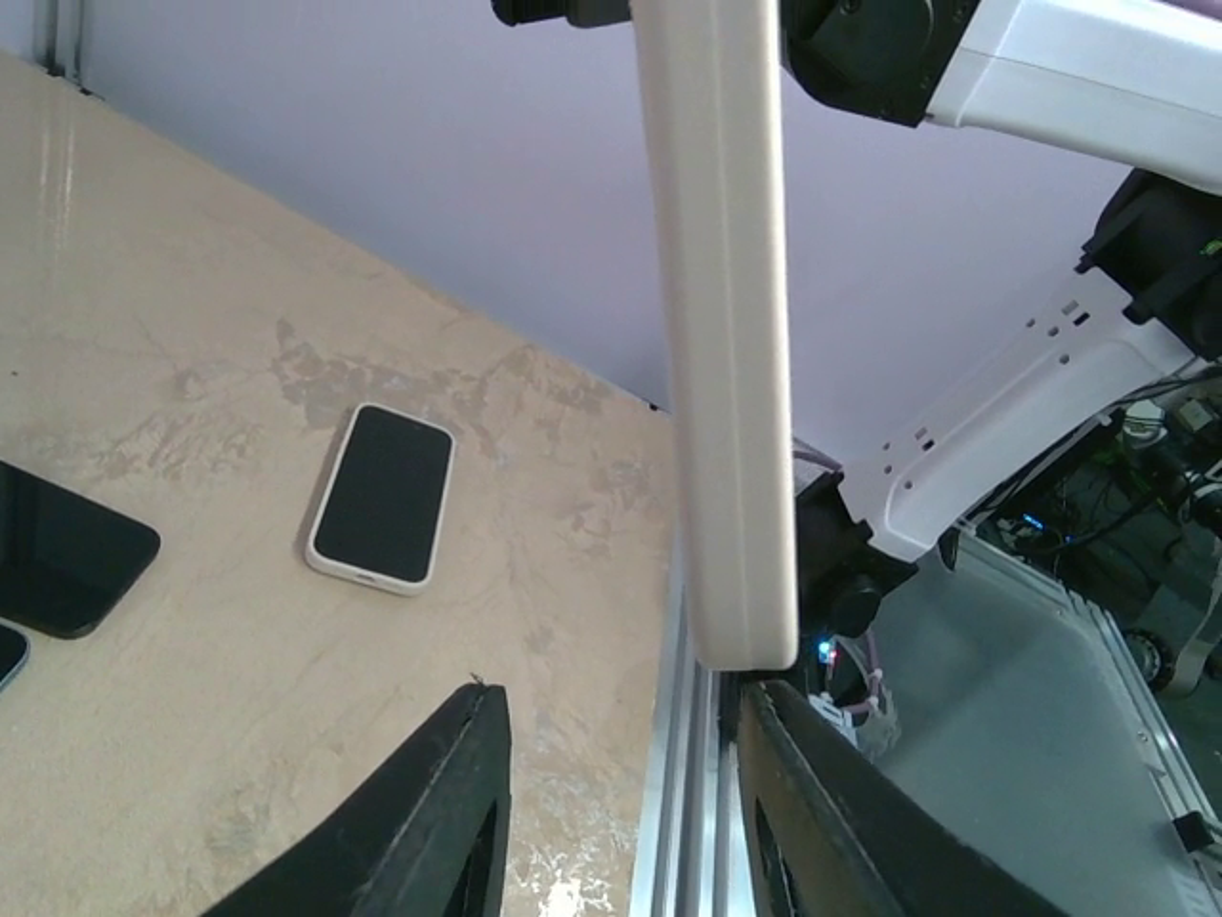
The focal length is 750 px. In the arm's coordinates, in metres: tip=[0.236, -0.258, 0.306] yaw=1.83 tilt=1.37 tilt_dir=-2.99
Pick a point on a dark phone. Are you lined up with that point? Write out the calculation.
Dark phone: at (73, 554)
Going straight down, the gripper lands at: (623, 725)
Error right in the picture ~ -0.160 m
Error up in the picture ~ 0.200 m
Picture right, in the arm's axes = (cos(yaw), sin(yaw)) = (cos(1.83), sin(1.83)) = (-0.256, 0.967)
Picture up, in the arm's axes = (-sin(yaw), cos(yaw)) = (-0.967, -0.256)
Move = error right * picture right + error up * picture up = -0.160 * (-0.256, 0.967) + 0.200 * (-0.967, -0.256) = (-0.152, -0.206) m
New position = tip + move = (0.236, -0.258) + (-0.152, -0.206) = (0.084, -0.464) m
Distance to move = sqrt((-0.152)**2 + (-0.206)**2) = 0.256 m
Lined up (within 0.02 m)? 0.256 >= 0.02, so no
